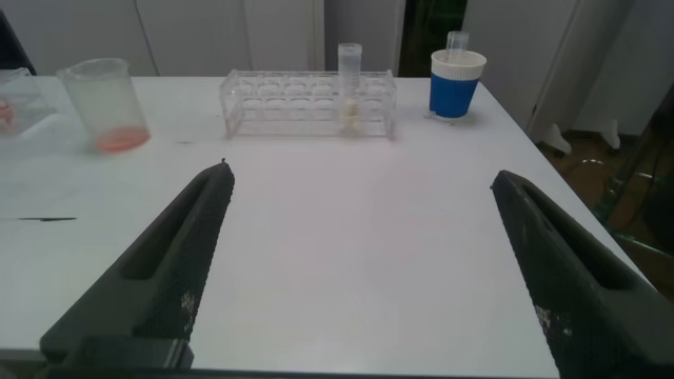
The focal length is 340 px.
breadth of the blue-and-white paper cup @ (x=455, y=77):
64 mm
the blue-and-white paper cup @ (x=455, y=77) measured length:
95 mm
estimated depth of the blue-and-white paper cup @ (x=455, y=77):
480 mm
